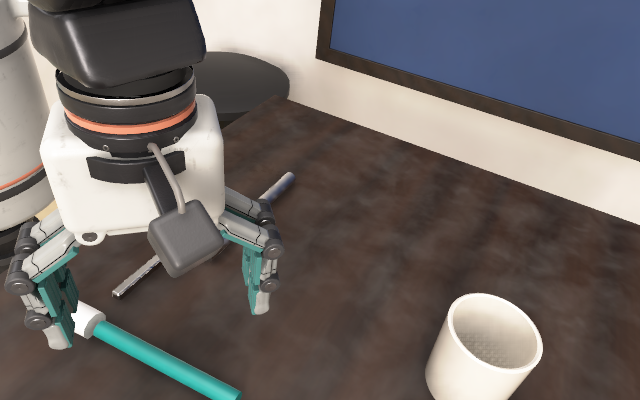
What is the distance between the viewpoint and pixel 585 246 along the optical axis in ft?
1.942

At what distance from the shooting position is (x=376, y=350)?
0.438 metres

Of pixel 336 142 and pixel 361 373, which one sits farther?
pixel 336 142

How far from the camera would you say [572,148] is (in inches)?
39.31

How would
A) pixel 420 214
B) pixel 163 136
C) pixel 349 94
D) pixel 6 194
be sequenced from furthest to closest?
pixel 349 94 → pixel 6 194 → pixel 420 214 → pixel 163 136

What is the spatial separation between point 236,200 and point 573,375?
0.374 metres

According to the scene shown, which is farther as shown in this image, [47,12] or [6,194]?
[6,194]

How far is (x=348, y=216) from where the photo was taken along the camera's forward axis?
23.11 inches

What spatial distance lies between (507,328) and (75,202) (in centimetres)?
35.4

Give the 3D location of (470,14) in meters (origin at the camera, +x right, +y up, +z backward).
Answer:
(0.300, 0.370, -0.902)

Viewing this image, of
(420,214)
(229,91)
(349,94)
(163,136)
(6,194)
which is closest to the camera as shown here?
(163,136)

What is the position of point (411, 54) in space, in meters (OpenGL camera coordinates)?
(0.203, 0.322, -1.001)

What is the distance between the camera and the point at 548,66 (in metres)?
0.884

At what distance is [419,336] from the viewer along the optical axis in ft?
1.496

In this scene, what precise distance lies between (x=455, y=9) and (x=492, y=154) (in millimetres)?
360

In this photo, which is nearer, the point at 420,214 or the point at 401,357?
the point at 401,357

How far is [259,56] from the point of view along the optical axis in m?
1.268

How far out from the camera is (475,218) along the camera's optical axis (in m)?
0.612

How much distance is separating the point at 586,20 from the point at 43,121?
960mm

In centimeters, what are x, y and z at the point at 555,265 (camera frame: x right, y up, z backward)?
(29.1, -8.1, -55.8)

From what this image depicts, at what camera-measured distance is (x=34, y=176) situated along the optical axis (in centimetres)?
74.2

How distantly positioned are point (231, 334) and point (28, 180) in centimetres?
51.5

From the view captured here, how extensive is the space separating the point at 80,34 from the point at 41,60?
76.34 inches
